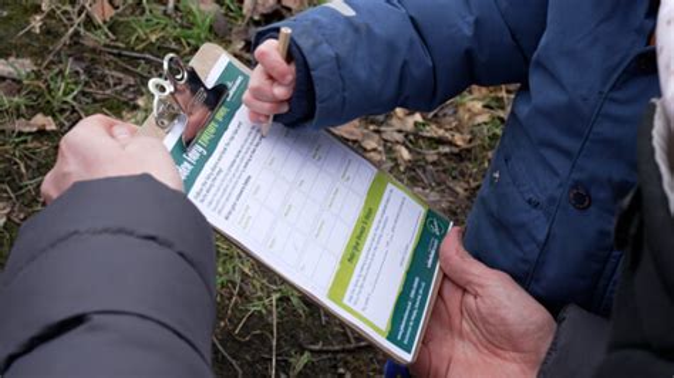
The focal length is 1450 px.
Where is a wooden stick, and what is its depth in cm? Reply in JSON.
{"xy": [283, 54], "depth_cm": 140.7}
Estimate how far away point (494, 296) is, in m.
1.48
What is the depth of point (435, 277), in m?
1.53
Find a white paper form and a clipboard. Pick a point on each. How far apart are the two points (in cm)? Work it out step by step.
White paper form: at (316, 218), depth ≈ 144.6 cm
Clipboard: at (343, 310), depth ≈ 142.1 cm
Gap across the image ≈ 9.4 cm
Depth gap = 144.6 − 142.1 = 2.5 cm
Straight-line distance = √(gap across the image² + depth gap²) = √(9.4² + 2.5²) = 9.7 cm
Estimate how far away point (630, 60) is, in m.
1.32
